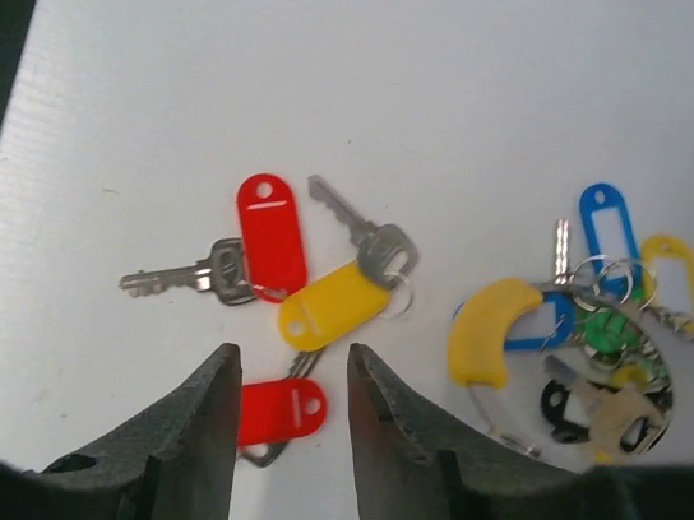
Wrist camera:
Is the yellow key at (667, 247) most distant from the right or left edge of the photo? Left
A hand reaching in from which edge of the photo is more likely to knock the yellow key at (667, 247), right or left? Right
